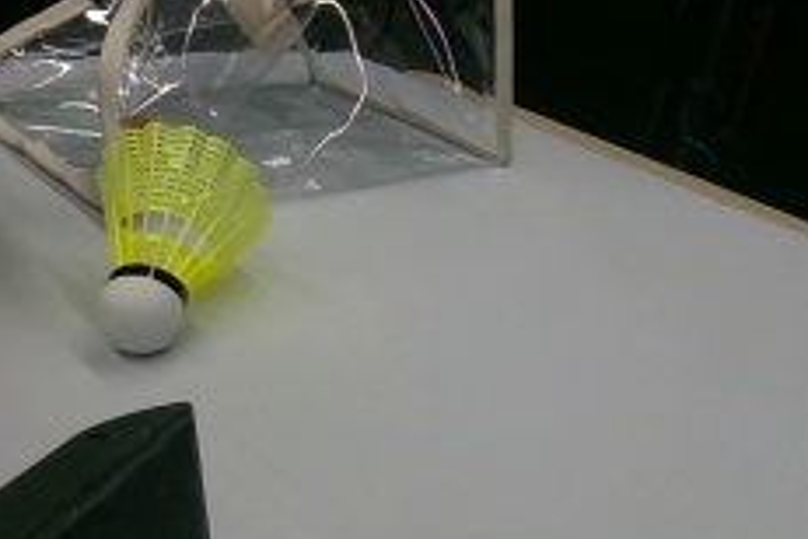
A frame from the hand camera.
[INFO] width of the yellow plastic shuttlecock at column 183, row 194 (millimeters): 53
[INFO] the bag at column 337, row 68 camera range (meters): 0.495
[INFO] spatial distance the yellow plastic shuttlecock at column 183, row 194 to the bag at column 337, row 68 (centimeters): 26.0
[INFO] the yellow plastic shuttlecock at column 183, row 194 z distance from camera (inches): 10.8
